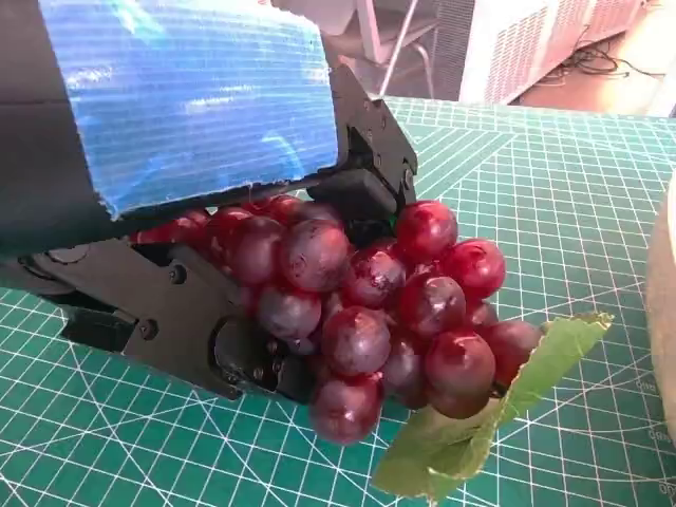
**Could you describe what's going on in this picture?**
A dark mechanical gripper with a strip of blue tape on it is positioned at a bunch of red grapes with a green leaf beside it. The grapes are over a green mat printed with white grid lines. In the background there are chair legs, a pale perforated panel and some dark cables on the floor.

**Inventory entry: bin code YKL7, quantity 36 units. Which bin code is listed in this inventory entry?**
The bin code listed is YKL7.

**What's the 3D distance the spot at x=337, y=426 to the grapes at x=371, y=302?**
31 millimeters

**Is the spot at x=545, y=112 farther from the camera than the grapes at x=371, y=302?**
Yes

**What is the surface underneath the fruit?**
A green mat with white grid lines

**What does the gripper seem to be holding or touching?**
A bunch of red grapes

